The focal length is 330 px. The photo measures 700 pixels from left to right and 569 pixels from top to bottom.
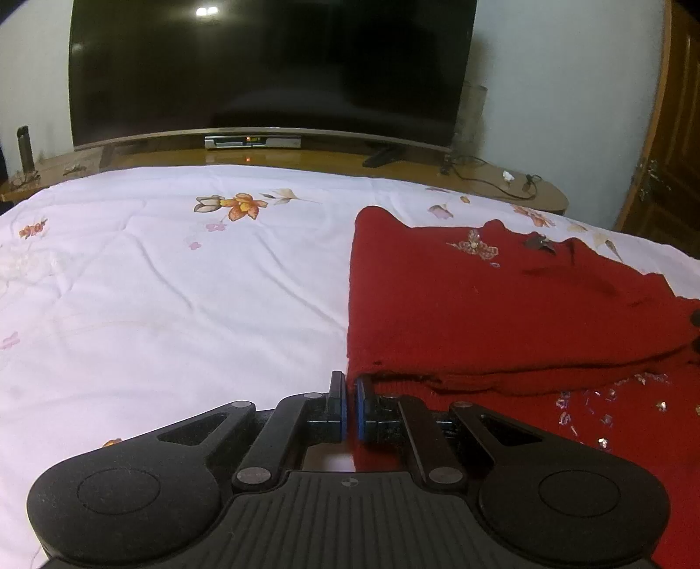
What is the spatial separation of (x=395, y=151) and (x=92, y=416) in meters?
0.868

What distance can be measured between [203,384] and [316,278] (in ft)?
0.363

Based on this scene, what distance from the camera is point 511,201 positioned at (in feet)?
2.303

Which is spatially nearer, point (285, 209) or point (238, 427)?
point (238, 427)

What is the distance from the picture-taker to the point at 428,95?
0.685 metres

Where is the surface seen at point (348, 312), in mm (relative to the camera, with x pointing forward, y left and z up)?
(205, 1, -8)

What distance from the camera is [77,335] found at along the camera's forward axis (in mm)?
144

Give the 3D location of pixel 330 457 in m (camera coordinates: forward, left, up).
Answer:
(0.121, 0.008, -0.063)

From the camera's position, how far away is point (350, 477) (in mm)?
61

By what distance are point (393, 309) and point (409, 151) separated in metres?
0.763

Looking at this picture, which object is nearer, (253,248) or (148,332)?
(148,332)

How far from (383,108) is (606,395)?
2.559 ft

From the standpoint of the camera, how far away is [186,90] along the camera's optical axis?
25.31 inches

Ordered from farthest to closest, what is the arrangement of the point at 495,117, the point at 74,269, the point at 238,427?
the point at 495,117
the point at 74,269
the point at 238,427

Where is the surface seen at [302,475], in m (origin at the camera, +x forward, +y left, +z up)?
(0.061, 0.010, -0.037)

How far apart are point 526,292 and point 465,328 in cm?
8.5

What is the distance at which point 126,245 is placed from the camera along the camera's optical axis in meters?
0.220

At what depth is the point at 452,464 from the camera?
2.50 inches

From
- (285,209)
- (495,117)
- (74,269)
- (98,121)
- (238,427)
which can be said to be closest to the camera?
(238,427)

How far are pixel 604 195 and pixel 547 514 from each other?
4.980 ft

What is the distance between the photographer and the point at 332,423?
97 mm

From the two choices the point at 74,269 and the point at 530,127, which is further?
the point at 530,127

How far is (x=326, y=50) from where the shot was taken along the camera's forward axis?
611 millimetres
